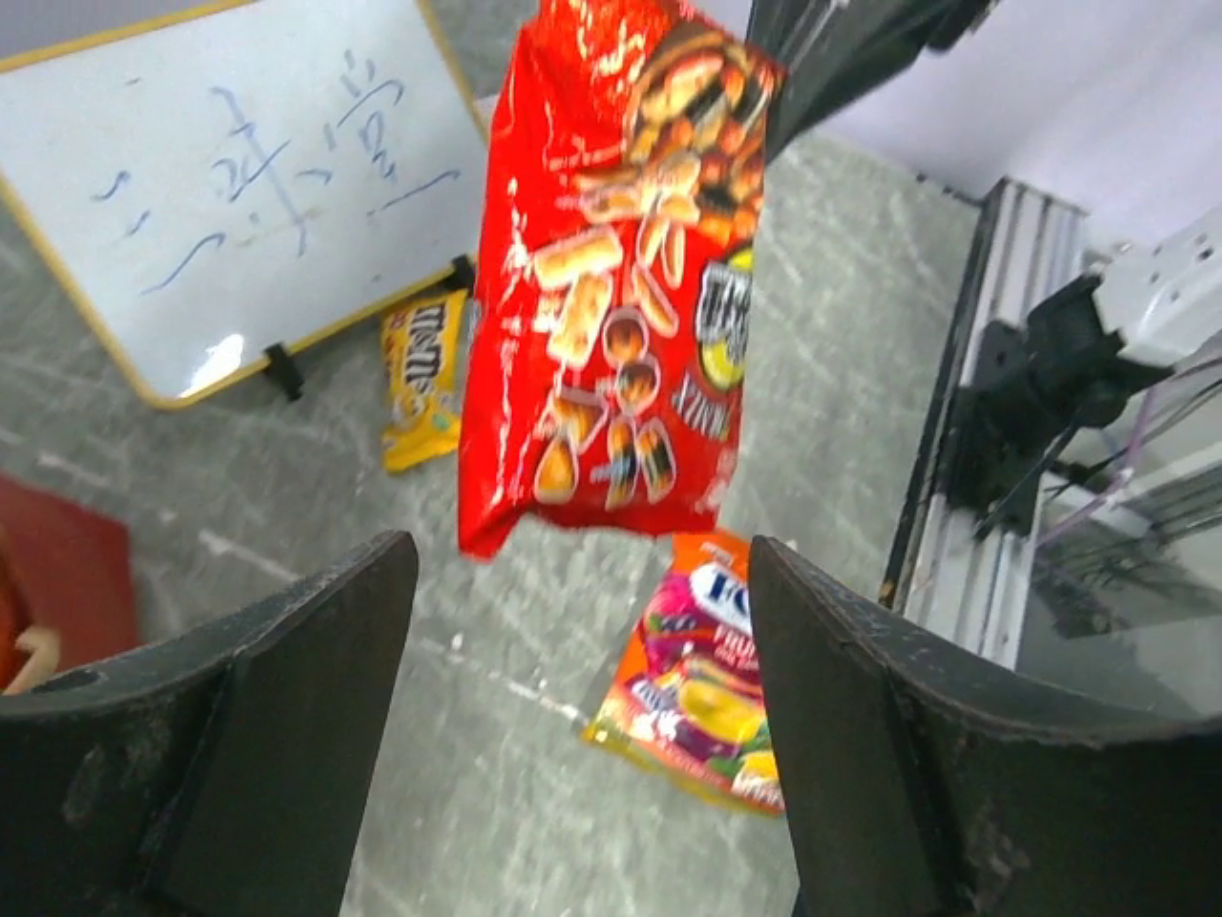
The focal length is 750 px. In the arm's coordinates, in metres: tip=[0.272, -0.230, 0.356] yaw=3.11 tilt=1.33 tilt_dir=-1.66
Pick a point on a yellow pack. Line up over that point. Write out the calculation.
Yellow pack: at (422, 329)
Spot straight below the gripper: (508, 736)
Error right in the image ≈ -0.078 m
Error up in the image ≈ 0.264 m
Image right, in the arm's axes = (cos(yaw), sin(yaw)) = (cos(3.11), sin(3.11)) = (-1.000, 0.032)
Image up, in the arm's axes = (-sin(yaw), cos(yaw)) = (-0.032, -1.000)
Move = error right × image right + error up × image up = -0.078 × (-1.000, 0.032) + 0.264 × (-0.032, -1.000) = (0.070, -0.266) m
Goal = tip + move = (0.272, -0.230) + (0.070, -0.266) = (0.342, -0.496) m
Length of the move = √(0.070² + (-0.266)²) = 0.275 m
Lined up already (within 0.02 m)? 0.275 ≥ 0.02, so no
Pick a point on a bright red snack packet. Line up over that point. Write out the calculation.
Bright red snack packet: at (625, 157)
Spot straight below the gripper: (508, 736)
Error right in the image ≈ -0.003 m
Error up in the image ≈ 0.081 m
Image right, in the arm's axes = (cos(yaw), sin(yaw)) = (cos(3.11), sin(3.11)) = (-1.000, 0.032)
Image up, in the arm's axes = (-sin(yaw), cos(yaw)) = (-0.032, -1.000)
Move = error right × image right + error up × image up = -0.003 × (-1.000, 0.032) + 0.081 × (-0.032, -1.000) = (0.000, -0.081) m
Goal = tip + move = (0.272, -0.230) + (0.000, -0.081) = (0.272, -0.311) m
Length of the move = √(0.000² + (-0.081)²) = 0.081 m
Lined up already (within 0.02 m)? 0.081 ≥ 0.02, so no
